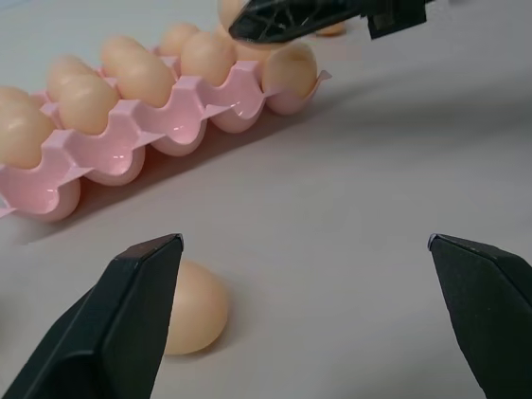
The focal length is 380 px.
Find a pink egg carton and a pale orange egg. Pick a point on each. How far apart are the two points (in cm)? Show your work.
Pink egg carton: pixel (44, 193), depth ≈ 23.4 cm
Pale orange egg: pixel (86, 99), depth ≈ 24.3 cm
Gap in the image plane ≈ 6.6 cm
Depth gap = 24.3 − 23.4 = 0.9 cm
Total distance = √(gap in the image plane² + depth gap²) = √(6.6² + 0.9²) = 6.7 cm
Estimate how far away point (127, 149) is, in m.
0.246
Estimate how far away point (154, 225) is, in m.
0.223
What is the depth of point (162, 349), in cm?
8.6
